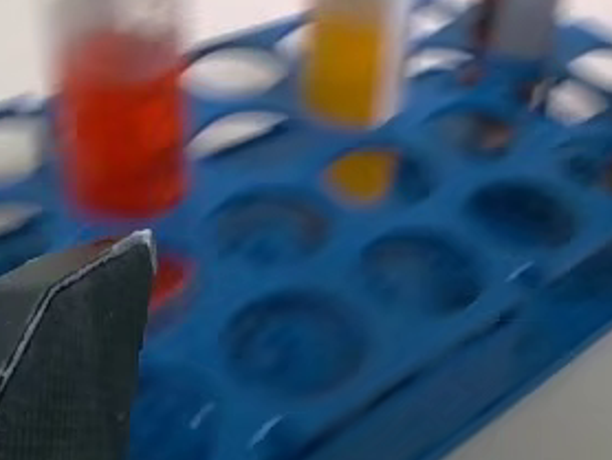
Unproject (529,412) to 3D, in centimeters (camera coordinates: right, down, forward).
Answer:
(5.7, 4.6, 21.8)

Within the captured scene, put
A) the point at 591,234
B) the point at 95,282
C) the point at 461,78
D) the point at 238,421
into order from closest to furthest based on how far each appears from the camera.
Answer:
the point at 95,282, the point at 238,421, the point at 591,234, the point at 461,78

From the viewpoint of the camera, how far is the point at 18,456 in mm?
68

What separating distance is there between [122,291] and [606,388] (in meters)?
0.168

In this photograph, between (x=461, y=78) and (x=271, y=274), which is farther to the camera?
(x=461, y=78)

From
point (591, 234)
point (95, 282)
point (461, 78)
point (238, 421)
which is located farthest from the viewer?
point (461, 78)

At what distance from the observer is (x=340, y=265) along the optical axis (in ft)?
0.644

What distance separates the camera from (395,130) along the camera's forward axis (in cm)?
24.0

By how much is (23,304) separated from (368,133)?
0.567 feet

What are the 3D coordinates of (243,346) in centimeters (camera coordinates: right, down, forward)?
(-1.3, 2.4, 18.3)

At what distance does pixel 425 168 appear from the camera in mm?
228

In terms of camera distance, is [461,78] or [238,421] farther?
[461,78]

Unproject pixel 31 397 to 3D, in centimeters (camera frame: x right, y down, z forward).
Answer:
(-2.2, 1.3, 7.1)

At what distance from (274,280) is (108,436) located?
107 millimetres

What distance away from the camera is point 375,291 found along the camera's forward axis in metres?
0.191

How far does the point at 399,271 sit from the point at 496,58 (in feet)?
0.346

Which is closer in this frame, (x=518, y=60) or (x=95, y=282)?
(x=95, y=282)

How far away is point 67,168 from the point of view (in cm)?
20.7

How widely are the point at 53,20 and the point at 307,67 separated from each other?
8.1 cm

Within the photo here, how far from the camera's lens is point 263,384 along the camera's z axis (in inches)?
6.86

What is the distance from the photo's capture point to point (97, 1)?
0.171 meters

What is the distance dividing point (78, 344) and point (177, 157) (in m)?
0.130

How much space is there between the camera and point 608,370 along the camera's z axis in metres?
0.230
